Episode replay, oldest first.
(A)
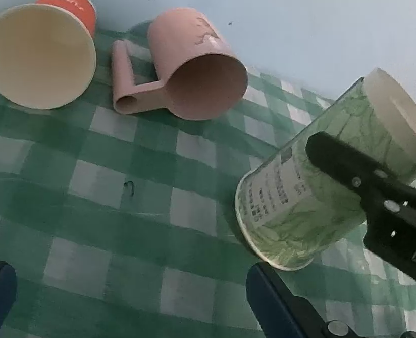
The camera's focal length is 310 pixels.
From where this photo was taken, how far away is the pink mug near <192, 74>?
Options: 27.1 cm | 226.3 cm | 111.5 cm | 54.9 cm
27.1 cm
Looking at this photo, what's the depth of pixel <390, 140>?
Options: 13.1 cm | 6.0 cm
13.1 cm
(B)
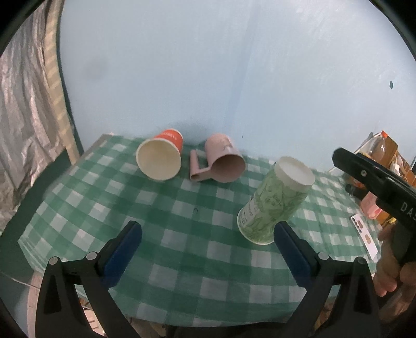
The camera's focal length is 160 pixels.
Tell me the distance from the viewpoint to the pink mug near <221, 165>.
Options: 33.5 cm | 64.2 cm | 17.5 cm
33.5 cm
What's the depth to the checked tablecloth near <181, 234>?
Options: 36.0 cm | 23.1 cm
23.1 cm
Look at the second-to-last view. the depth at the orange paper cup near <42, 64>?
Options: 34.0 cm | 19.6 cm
19.6 cm
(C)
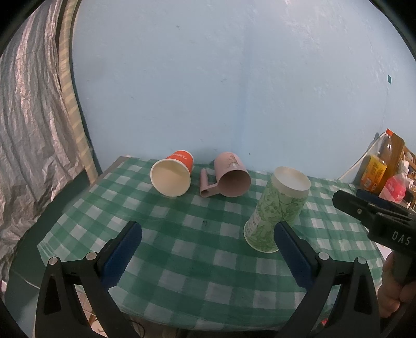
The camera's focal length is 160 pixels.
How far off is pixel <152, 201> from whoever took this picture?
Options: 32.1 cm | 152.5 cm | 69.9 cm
32.1 cm
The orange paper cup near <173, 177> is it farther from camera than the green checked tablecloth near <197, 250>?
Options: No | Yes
Yes
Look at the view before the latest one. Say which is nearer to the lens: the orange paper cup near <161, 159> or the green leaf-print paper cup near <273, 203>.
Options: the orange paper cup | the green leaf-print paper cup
the green leaf-print paper cup
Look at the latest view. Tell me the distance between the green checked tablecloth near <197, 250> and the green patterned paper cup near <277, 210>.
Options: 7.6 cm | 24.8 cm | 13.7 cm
13.7 cm
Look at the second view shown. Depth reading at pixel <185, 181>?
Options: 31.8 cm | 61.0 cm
31.8 cm
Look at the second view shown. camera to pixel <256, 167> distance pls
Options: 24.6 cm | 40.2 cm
40.2 cm
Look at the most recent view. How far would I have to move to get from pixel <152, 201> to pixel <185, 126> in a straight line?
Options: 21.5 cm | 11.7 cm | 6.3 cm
21.5 cm
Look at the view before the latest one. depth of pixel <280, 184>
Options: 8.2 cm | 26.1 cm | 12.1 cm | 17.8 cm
17.8 cm
